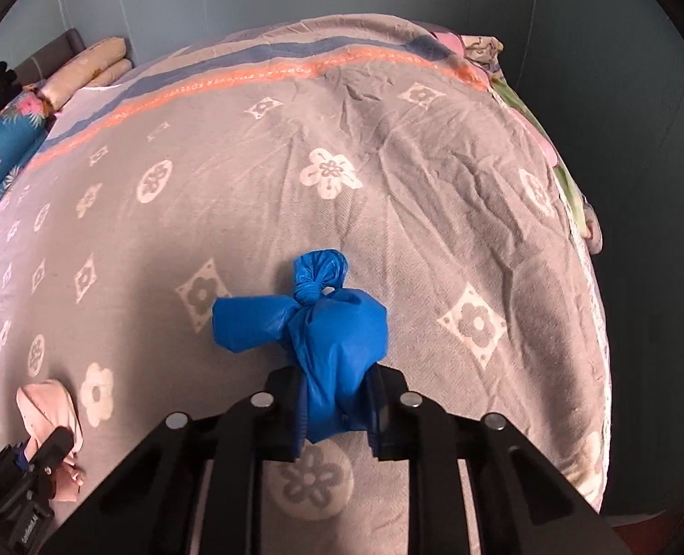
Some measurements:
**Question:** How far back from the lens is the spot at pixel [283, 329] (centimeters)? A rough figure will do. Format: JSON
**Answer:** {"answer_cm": 12}

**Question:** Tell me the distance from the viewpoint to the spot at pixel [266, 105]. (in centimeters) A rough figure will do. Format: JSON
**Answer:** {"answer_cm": 24}

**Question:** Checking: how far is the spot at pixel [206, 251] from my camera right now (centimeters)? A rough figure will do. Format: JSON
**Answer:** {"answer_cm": 17}

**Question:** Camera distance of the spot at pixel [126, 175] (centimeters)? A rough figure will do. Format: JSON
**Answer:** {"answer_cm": 22}

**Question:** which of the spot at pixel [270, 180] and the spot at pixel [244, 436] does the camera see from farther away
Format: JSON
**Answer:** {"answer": "spot at pixel [270, 180]"}

